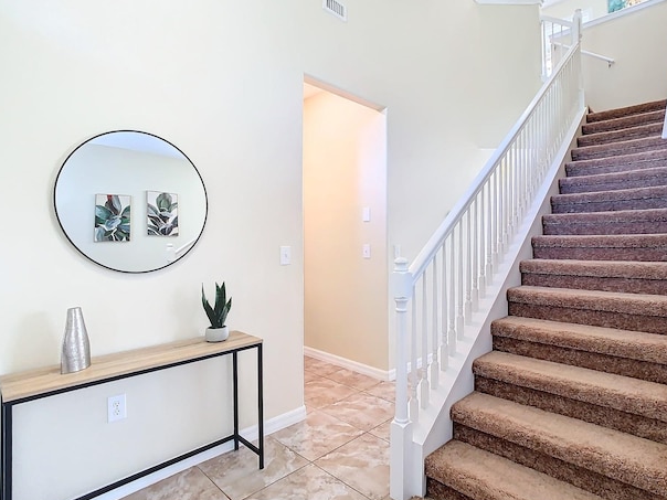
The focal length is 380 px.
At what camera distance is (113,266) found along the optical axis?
180 cm

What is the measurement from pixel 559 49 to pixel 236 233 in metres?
5.02

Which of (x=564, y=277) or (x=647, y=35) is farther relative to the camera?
(x=647, y=35)

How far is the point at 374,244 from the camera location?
3.28 meters

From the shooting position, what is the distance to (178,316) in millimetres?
2012

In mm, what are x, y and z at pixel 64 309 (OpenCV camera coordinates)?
(-1163, 258, 1678)

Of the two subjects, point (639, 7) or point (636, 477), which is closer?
point (636, 477)

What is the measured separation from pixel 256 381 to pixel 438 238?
141 centimetres

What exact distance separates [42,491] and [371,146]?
2952mm

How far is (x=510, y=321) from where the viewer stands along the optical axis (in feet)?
7.36

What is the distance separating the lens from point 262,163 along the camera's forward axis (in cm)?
234

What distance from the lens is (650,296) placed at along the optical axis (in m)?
2.03

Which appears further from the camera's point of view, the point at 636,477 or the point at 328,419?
the point at 328,419

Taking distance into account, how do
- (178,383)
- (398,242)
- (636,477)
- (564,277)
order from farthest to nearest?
(398,242)
(564,277)
(178,383)
(636,477)

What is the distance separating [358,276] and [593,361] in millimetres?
1907

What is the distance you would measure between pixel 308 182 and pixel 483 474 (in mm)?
2942

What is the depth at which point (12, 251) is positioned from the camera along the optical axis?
1547 millimetres

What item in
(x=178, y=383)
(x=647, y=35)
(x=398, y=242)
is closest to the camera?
(x=178, y=383)

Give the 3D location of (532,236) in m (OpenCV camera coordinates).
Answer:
(1.45, -0.10, 2.76)

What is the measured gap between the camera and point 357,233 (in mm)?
3433

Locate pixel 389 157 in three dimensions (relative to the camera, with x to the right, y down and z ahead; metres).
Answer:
(0.47, -0.78, 3.18)

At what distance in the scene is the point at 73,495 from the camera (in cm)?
171

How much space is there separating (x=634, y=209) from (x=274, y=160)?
2.62 metres
